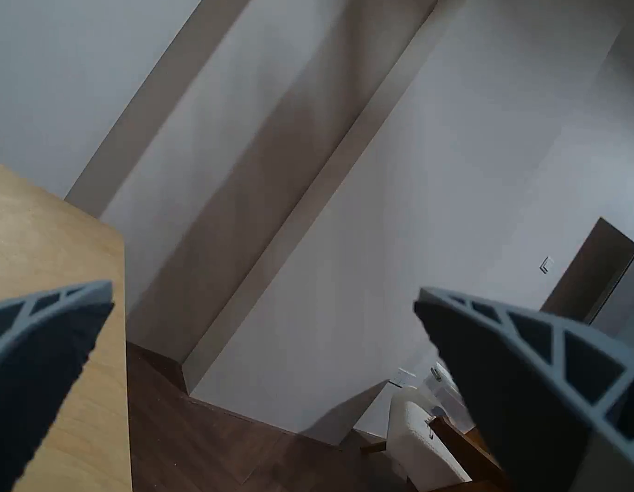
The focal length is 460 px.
Query: Measured from the camera, is pixel x=251, y=336 farther than pixel x=88, y=131?
(A) Yes (B) No
Result: (A) Yes
Query: Measured from the camera, is pixel x=330, y=69 farther than pixel x=155, y=82?
(A) No (B) Yes
Result: (B) Yes
Query: Measured from the camera, is pixel x=291, y=382 farther than pixel x=133, y=380?
(A) No (B) Yes
Result: (B) Yes
